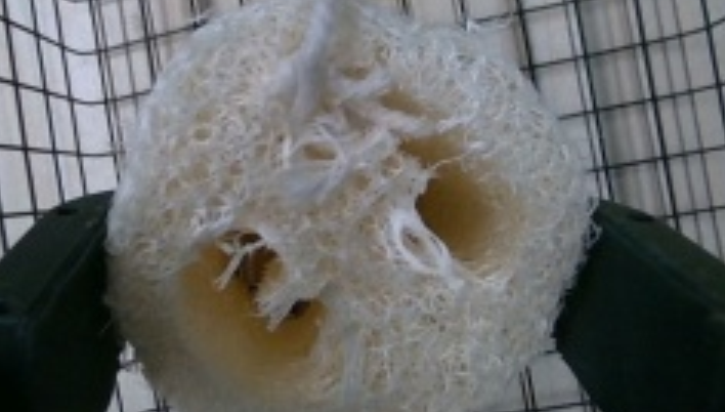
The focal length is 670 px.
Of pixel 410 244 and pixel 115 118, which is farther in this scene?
pixel 115 118

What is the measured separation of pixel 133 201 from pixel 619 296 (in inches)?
2.33

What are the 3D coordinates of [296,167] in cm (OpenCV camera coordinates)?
(-0.8, -0.4, 7.5)

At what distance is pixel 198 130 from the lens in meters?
0.074

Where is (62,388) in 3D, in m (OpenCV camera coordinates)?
(-0.033, 0.020, 0.069)

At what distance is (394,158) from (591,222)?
29 millimetres

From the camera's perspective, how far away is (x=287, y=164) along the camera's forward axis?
0.075 meters

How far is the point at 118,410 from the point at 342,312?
0.371 ft

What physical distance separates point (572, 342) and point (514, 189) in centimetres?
2.6

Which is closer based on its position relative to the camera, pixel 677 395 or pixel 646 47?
pixel 677 395

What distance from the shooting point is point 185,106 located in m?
0.074

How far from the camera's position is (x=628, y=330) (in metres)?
0.083

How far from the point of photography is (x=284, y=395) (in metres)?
0.080

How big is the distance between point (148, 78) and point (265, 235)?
0.103 meters

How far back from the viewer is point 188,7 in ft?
0.534

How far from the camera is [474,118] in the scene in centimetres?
8.0

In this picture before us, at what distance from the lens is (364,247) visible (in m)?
0.078

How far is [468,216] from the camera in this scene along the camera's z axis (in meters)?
0.084

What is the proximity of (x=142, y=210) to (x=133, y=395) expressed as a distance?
0.107 metres

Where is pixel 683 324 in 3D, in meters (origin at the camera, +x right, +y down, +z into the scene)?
(0.033, 0.012, 0.074)

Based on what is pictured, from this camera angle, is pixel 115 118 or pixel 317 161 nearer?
pixel 317 161
